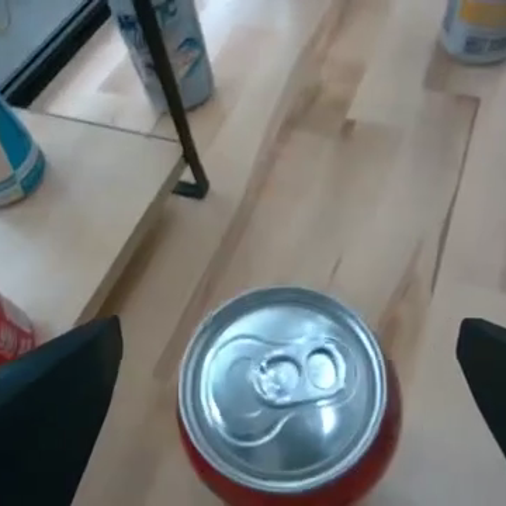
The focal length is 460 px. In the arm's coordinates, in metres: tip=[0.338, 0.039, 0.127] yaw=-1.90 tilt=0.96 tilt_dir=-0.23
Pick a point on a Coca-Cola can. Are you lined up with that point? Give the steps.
Coca-Cola can: at (291, 401)
Going straight down, the gripper lands at: (294, 357)
Gap right in the picture ≈ -0.001 m
Gap up in the picture ≈ -0.011 m
Picture right, in the arm's axes = (cos(yaw), sin(yaw)) = (cos(-1.90), sin(-1.90)) = (-0.323, -0.946)
Picture up, in the arm's axes = (-sin(yaw), cos(yaw)) = (0.946, -0.323)
Move = gap right · picture right + gap up · picture up = -0.001 · (-0.323, -0.946) + (-0.011) · (0.946, -0.323) = (-0.010, 0.004) m
New position = tip + move = (0.338, 0.039) + (-0.010, 0.004) = (0.328, 0.043) m
Length of the move = √((-0.010)² + 0.004²) = 0.011 m
Lined up (within 0.02 m)? 0.011 < 0.02, so yes
